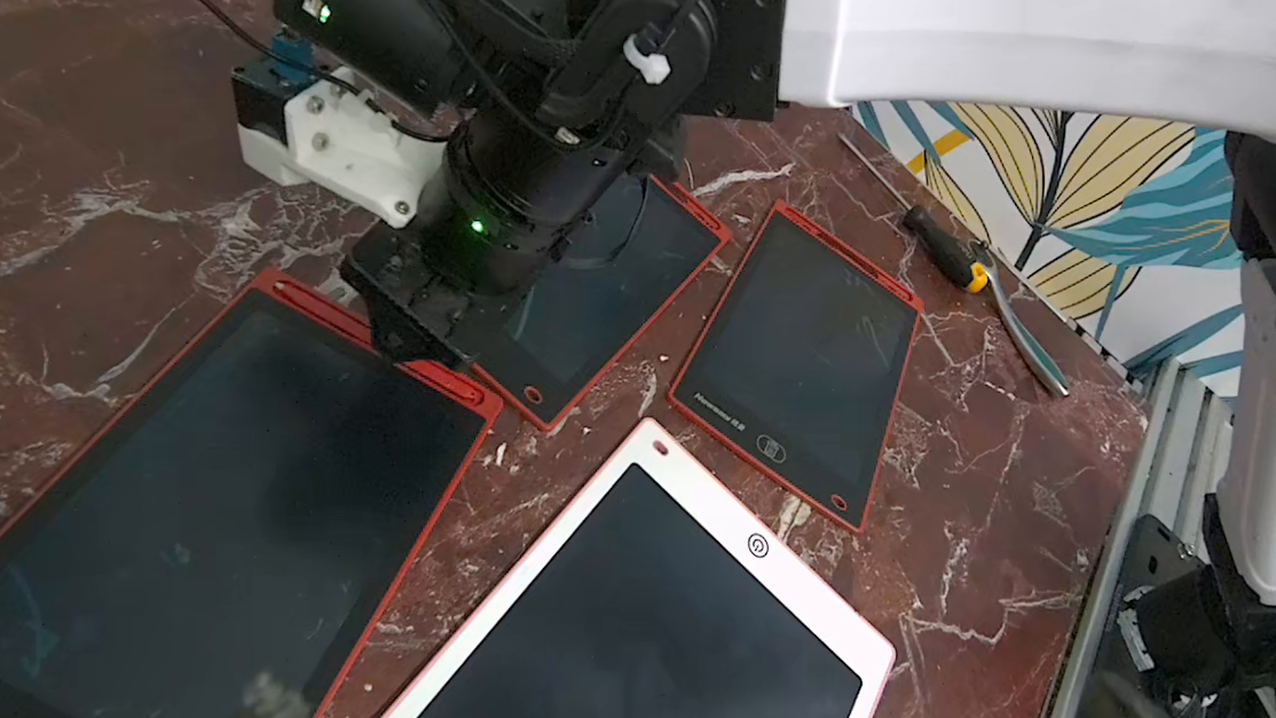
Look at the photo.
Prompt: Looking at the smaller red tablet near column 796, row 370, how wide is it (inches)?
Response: 5.6

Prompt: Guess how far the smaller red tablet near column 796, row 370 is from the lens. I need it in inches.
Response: 20.9

